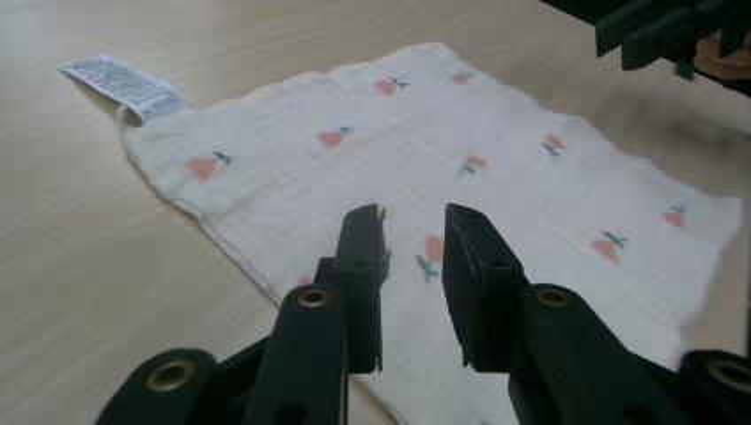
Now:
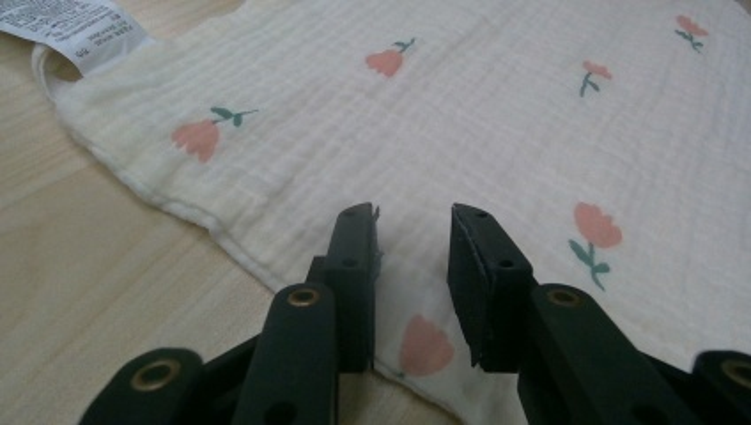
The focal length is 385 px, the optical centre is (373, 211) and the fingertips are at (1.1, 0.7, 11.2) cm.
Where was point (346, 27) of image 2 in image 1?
[312, 114]
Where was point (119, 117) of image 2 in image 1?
[159, 150]
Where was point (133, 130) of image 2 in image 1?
[165, 157]
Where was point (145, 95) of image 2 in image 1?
[176, 139]
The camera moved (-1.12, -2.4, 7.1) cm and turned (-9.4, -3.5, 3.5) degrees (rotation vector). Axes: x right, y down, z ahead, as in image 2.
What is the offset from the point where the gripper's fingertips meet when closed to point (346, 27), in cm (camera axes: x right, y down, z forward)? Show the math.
Match in image 1: (312, 114)
Lens distortion: small, but the parallax is too slight for a reliable depth
Depth ≈ 17.1 cm
Right of the camera = (x - centre x) · depth / focal length = (346 - 373) · 17.1 / 385 = -1.2 cm
Down from the camera = (y - centre y) · depth / focal length = (27 - 211) · 17.1 / 385 = -8.2 cm
Offset = (right, down, depth) - fingertips = (-1.2, -8.2, 17.1) - (1.1, 0.7, 11.2) = (-2.3, -8.9, 5.9) cm
Between the fingers? no
